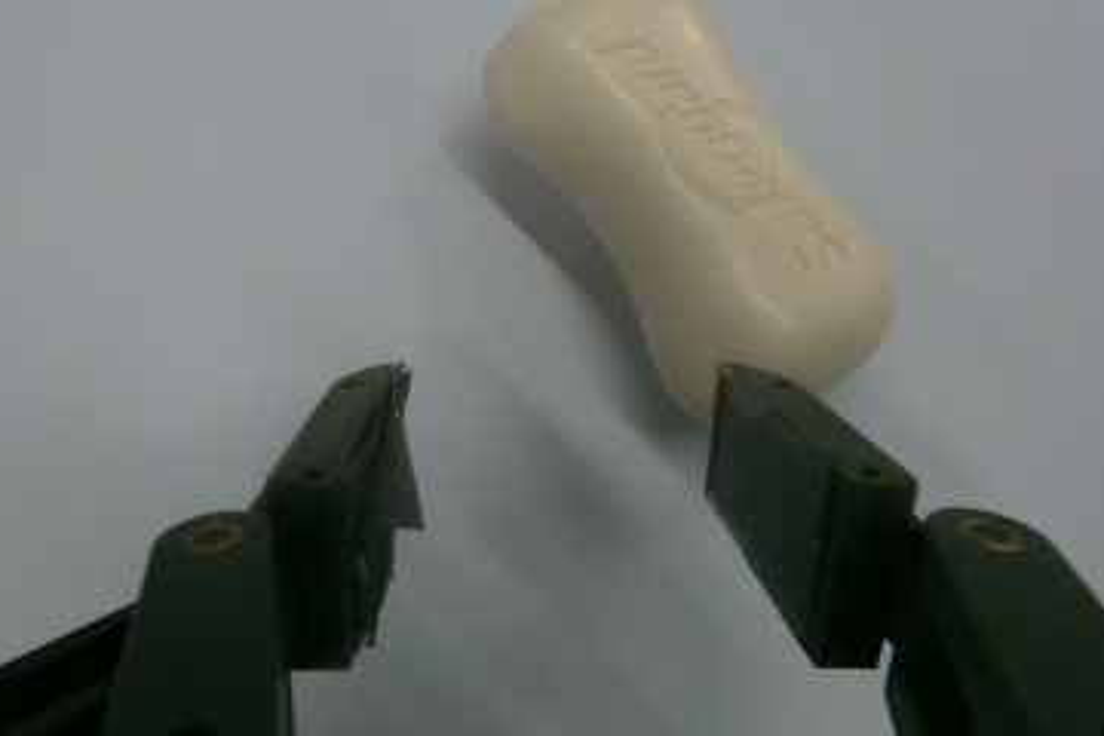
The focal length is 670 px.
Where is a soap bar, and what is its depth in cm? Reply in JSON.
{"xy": [624, 108], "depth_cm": 12.7}
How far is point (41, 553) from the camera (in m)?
0.12
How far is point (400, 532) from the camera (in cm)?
13.4
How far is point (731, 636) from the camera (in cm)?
14.1
